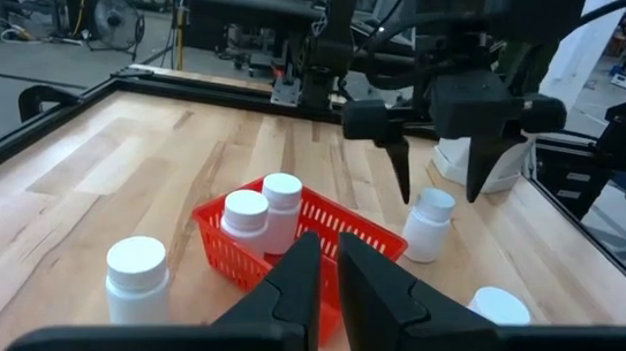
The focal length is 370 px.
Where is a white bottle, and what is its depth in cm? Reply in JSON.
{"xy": [137, 277], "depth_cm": 22.8}
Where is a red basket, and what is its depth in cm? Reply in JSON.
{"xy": [327, 219], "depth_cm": 35.7}
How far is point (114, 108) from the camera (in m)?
0.602
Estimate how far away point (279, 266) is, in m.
0.081
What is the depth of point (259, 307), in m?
0.063
